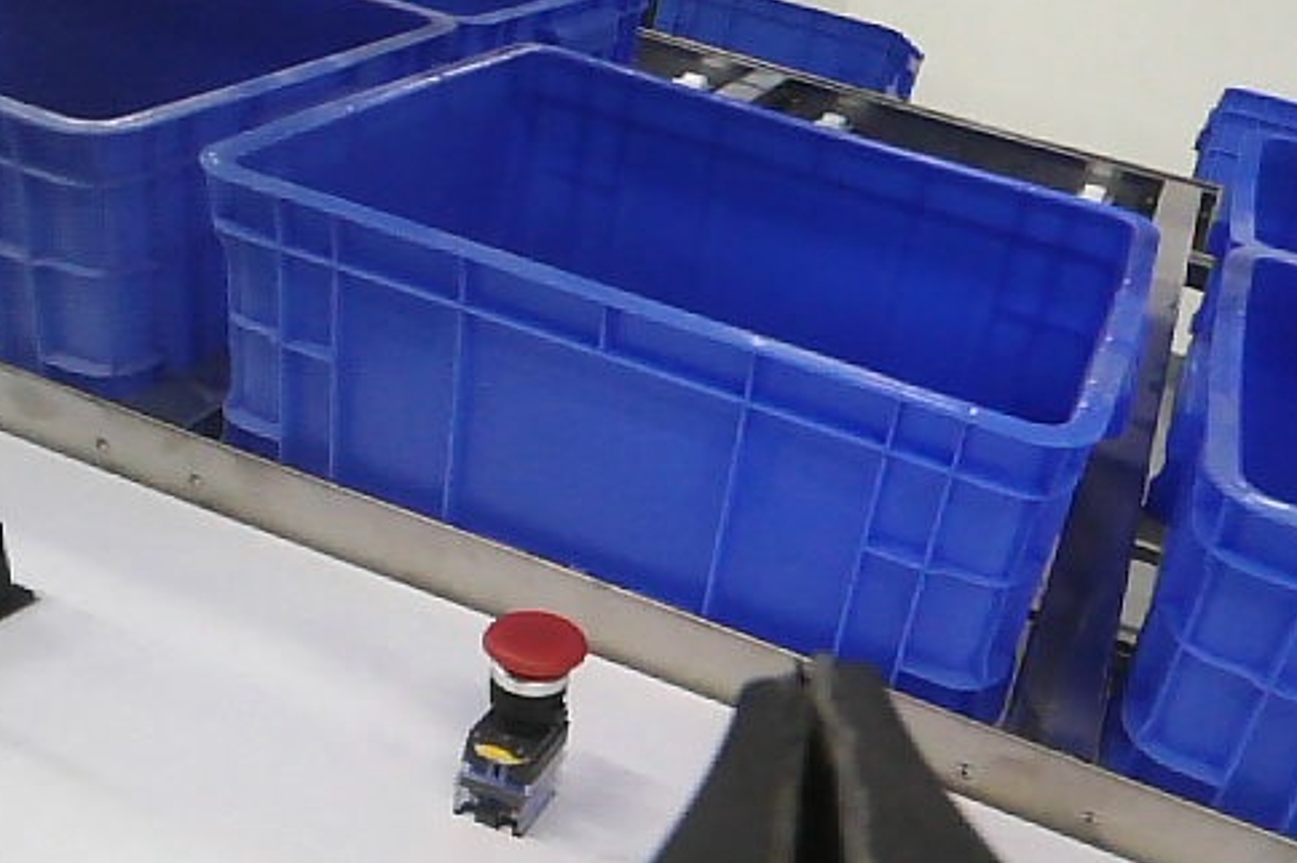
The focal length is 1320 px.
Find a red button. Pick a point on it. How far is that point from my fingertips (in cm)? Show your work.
Where the fingertips would meet: at (821, 774), depth ≈ 11.7 cm
Red button: at (537, 644), depth ≈ 48.9 cm
Ahead = object depth − fingertip depth = 48.9 − 11.7 = 37.2 cm
Right of the fingertips ≈ -9.6 cm
Down from the fingertips ≈ 5.4 cm
Straight-line distance = √(ahead² + right² + down²) = √(37.2² + (-9.6)² + 5.4²) = 38.8 cm
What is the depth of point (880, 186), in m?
0.826
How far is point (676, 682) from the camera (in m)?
0.623
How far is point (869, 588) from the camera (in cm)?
58.4
